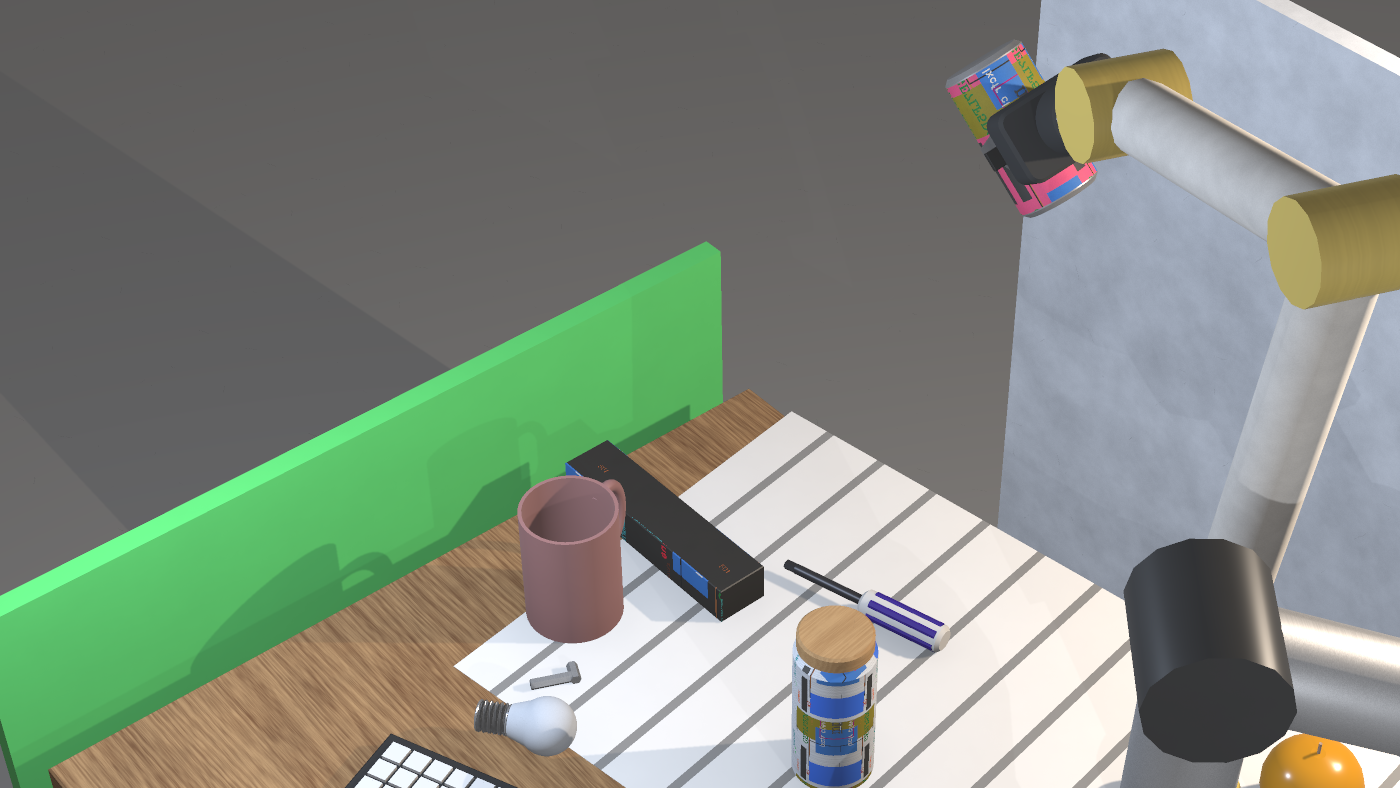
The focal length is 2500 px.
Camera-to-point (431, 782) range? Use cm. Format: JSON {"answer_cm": 187}
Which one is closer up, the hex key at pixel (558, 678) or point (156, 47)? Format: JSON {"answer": "hex key at pixel (558, 678)"}
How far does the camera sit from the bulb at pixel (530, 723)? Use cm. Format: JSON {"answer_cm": 189}
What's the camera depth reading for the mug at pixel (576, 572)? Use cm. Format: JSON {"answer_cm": 195}
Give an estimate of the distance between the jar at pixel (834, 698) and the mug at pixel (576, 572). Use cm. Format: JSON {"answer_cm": 26}
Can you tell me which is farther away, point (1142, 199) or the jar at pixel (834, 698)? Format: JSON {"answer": "point (1142, 199)"}
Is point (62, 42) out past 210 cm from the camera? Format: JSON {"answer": true}
